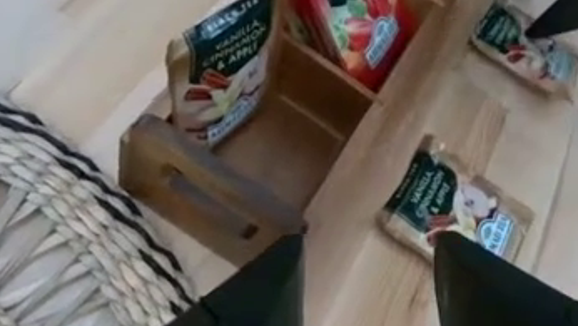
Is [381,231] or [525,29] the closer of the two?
[381,231]

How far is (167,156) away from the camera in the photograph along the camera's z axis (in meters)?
0.19

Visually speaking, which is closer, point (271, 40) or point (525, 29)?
point (271, 40)

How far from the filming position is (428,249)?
0.861 ft

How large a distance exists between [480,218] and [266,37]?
0.485ft

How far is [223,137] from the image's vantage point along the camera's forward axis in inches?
9.50

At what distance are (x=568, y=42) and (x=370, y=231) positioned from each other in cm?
21.7

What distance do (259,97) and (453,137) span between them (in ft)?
0.39

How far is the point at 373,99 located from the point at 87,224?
0.427 ft

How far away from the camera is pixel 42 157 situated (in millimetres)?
231

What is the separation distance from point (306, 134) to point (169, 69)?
9.7 centimetres

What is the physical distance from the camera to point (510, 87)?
13.09 inches

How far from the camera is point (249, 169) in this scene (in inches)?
9.87

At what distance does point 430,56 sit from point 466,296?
260 millimetres

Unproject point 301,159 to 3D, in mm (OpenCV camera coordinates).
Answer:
(6, -2, 260)

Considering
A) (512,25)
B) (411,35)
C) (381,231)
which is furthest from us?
(512,25)

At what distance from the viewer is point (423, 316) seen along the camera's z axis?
0.828 ft

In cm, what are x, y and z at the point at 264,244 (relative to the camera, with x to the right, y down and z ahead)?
(-0.9, 3.1, 20.4)

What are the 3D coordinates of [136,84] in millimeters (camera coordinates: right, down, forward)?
(-72, -37, 263)

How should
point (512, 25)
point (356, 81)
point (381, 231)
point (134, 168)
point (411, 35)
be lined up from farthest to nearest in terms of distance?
point (512, 25) → point (411, 35) → point (381, 231) → point (356, 81) → point (134, 168)

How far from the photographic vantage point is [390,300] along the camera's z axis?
9.90 inches

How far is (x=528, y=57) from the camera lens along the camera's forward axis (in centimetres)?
34.1
